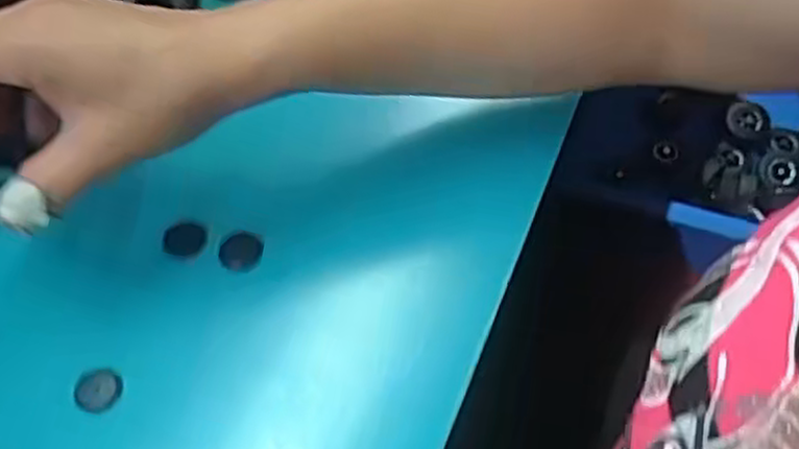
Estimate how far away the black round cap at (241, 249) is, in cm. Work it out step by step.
Edge pixels: (218, 251), (263, 251)
Physical size ≈ 2.2 cm
Size in pixels = 263 - 218 = 45 px
Focal length ≈ 810 px
Depth = focal length * physical size / size in pixels = 810 * 2.2 / 45 = 39.6 cm
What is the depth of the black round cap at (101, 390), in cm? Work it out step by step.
Edge pixels: (73, 390), (123, 390)
Physical size ≈ 2.2 cm
Size in pixels = 123 - 73 = 50 px
Depth = focal length * physical size / size in pixels = 810 * 2.2 / 50 = 35.6 cm
